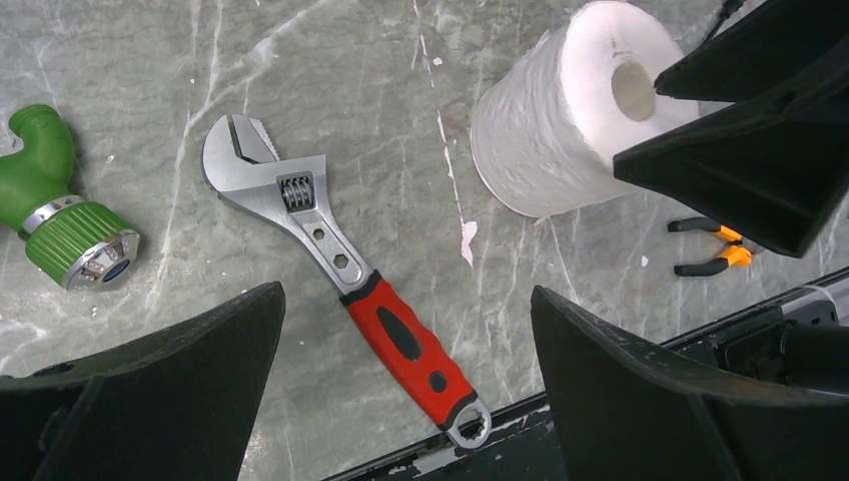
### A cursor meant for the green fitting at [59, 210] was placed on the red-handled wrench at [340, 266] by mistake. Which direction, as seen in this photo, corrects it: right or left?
Left.

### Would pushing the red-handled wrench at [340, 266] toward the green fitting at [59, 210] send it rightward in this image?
No.

